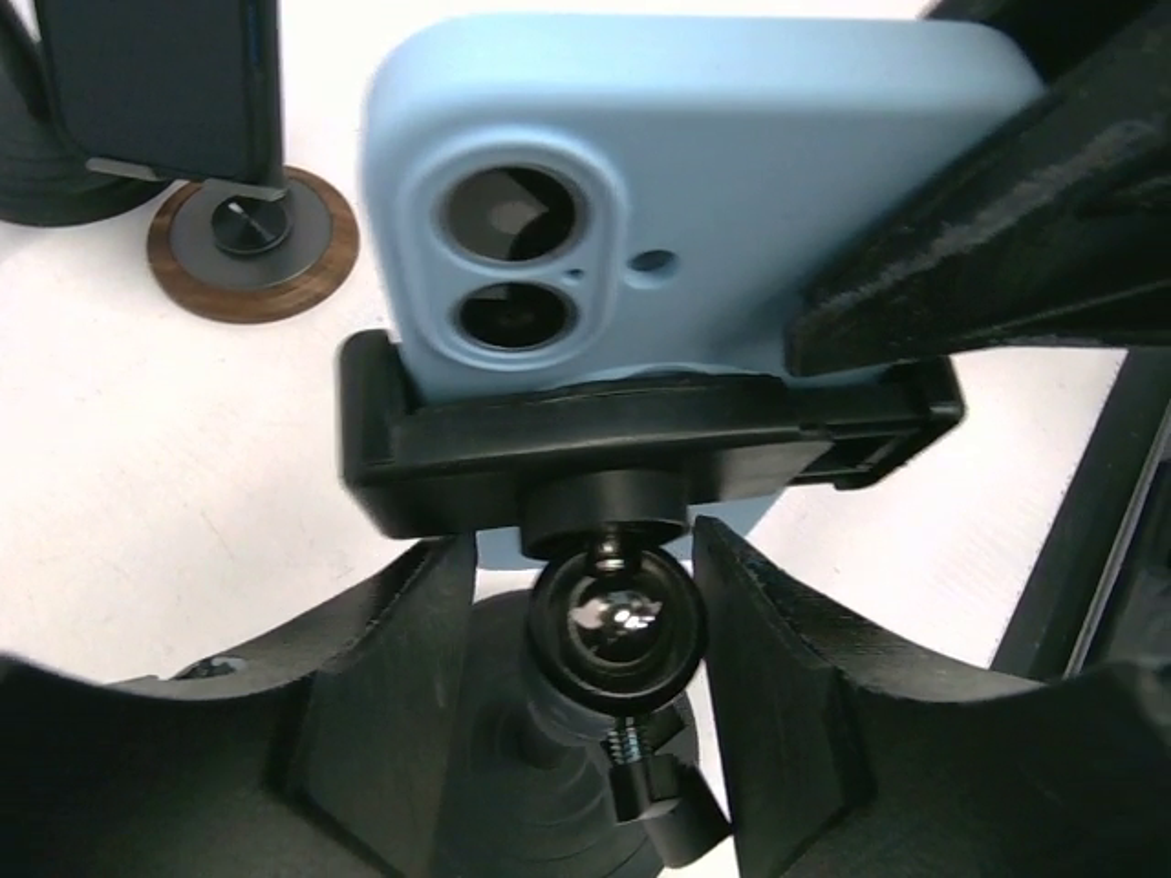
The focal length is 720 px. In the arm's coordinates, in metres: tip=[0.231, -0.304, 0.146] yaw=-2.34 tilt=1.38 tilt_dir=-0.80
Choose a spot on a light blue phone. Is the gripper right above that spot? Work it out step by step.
Light blue phone: at (696, 203)
Spot straight below the gripper: (581, 533)
Gap right in the image ≈ 0.001 m
Gap up in the image ≈ 0.003 m
Image right, in the arm's axes = (cos(yaw), sin(yaw)) = (cos(-2.34), sin(-2.34)) = (-0.696, -0.718)
Image up, in the arm's axes = (-sin(yaw), cos(yaw)) = (0.718, -0.696)
Move = gap right * image right + gap up * image up = 0.001 * (-0.696, -0.718) + 0.003 * (0.718, -0.696) = (0.001, -0.003) m
Goal = tip + move = (0.231, -0.304) + (0.001, -0.003) = (0.232, -0.307) m
Distance to move = sqrt(0.001^2 + (-0.003)^2) = 0.003 m
Lined up (within 0.02 m)? 0.003 < 0.02, so yes
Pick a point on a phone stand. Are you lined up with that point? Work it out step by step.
Phone stand: at (623, 441)
Spot straight below the gripper: (581, 533)
Gap right in the image ≈ -0.002 m
Gap up in the image ≈ -0.008 m, ignoring height (the point only appears above the landing spot because of the viewpoint)
Image right, in the arm's axes = (cos(yaw), sin(yaw)) = (cos(-2.34), sin(-2.34)) = (-0.696, -0.718)
Image up, in the arm's axes = (-sin(yaw), cos(yaw)) = (0.718, -0.696)
Move = gap right * image right + gap up * image up = -0.002 * (-0.696, -0.718) + (-0.008) * (0.718, -0.696) = (-0.004, 0.007) m
Goal = tip + move = (0.231, -0.304) + (-0.004, 0.007) = (0.227, -0.297) m
Distance to move = sqrt((-0.004)^2 + 0.007^2) = 0.008 m
Lined up (within 0.02 m)? 0.008 < 0.02, so yes
